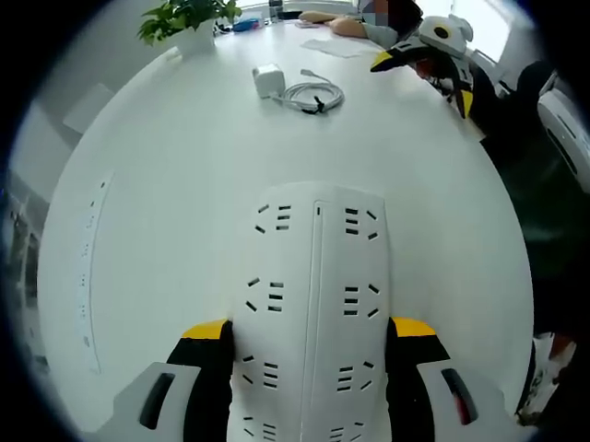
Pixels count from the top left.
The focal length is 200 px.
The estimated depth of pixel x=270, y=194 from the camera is 11.5 cm.
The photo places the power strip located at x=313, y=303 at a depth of 8.7 cm.
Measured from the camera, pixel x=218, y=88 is 22.4 cm away.
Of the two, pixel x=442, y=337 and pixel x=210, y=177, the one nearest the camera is pixel x=442, y=337.
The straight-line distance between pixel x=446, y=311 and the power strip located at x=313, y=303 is 11.6 cm.
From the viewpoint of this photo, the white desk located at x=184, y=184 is 15.8 cm away.
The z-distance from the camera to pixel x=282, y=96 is 19.9 cm.
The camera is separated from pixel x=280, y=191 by 11.4 cm.
